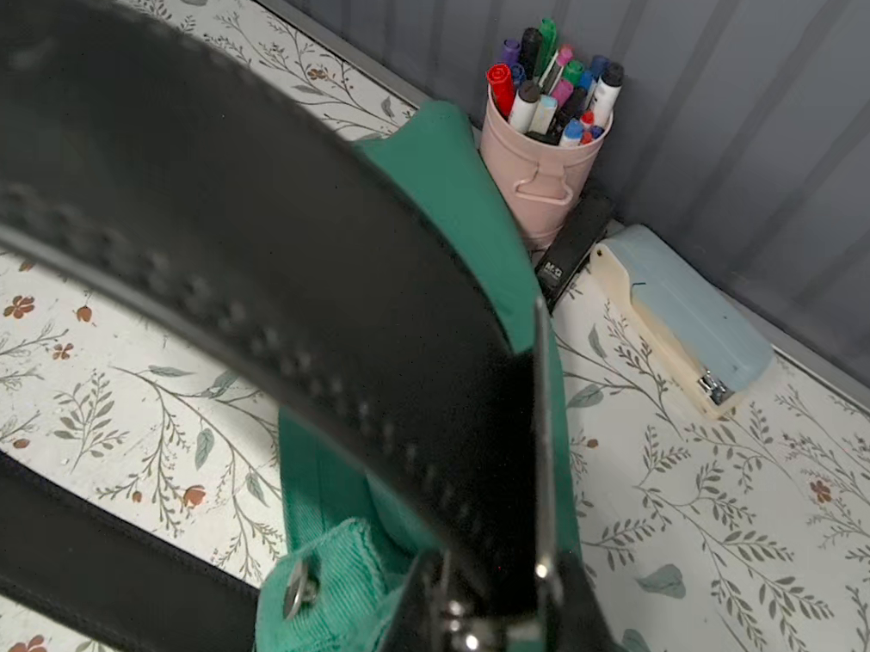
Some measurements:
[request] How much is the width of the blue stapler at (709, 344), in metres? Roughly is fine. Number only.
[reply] 0.06
